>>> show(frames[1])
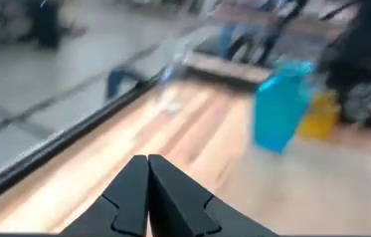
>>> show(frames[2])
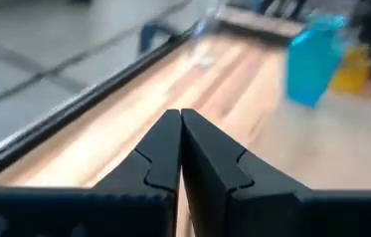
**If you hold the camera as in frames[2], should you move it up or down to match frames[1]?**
up

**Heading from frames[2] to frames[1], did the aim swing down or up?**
up

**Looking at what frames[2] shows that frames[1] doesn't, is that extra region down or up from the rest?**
down

